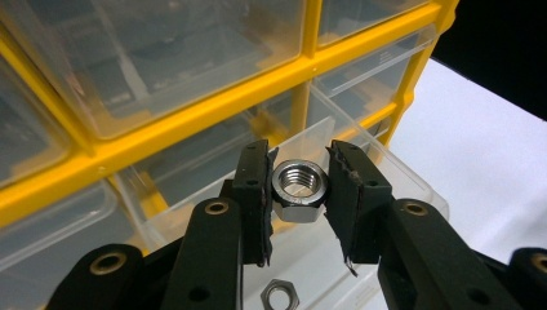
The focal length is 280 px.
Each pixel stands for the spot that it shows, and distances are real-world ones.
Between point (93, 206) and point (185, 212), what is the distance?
0.044 meters

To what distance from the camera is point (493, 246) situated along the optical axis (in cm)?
31.0

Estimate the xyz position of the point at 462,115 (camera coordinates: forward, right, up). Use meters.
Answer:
(0.426, 0.290, 0.061)

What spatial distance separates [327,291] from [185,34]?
26.7 centimetres

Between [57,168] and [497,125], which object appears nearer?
[57,168]

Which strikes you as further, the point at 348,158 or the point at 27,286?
the point at 27,286

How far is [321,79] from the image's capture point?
0.177m

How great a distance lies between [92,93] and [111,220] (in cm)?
7.3

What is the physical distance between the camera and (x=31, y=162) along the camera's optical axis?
109 mm

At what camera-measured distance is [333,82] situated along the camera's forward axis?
18.1 cm

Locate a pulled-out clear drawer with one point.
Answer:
(392, 169)

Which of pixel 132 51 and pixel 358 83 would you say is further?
pixel 358 83

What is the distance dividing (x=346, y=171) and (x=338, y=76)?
0.113 m

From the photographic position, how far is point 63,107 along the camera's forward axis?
0.103 meters

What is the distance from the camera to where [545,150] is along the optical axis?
15.19 inches

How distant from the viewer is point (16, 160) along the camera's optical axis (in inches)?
4.17

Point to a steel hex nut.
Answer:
[298, 190]

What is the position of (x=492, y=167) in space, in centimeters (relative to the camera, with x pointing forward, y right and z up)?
(37.1, 29.2, -1.6)

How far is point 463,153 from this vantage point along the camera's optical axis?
0.385m
